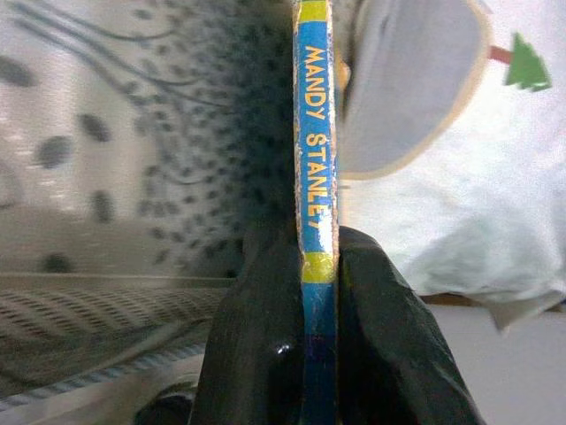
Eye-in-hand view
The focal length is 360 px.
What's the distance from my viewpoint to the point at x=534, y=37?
It's about 9.7 inches away.
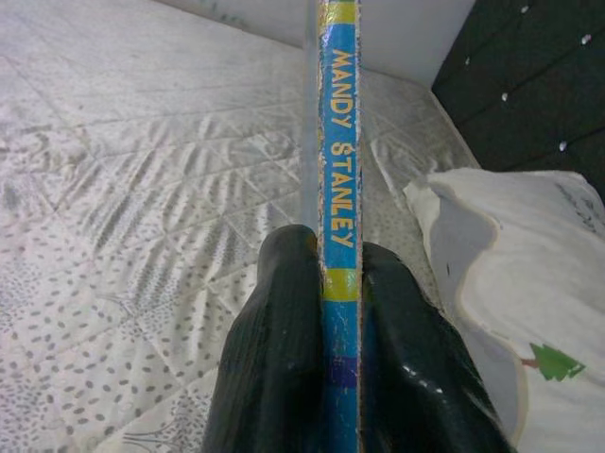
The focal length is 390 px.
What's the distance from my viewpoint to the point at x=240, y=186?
It's about 25.9 inches away.
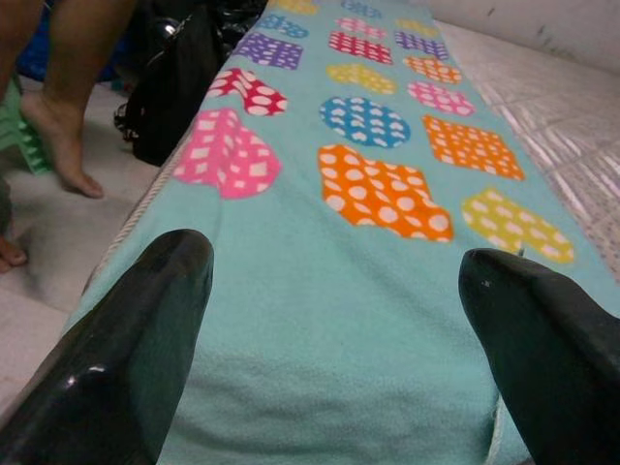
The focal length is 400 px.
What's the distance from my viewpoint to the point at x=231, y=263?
It's about 11.4 inches away.
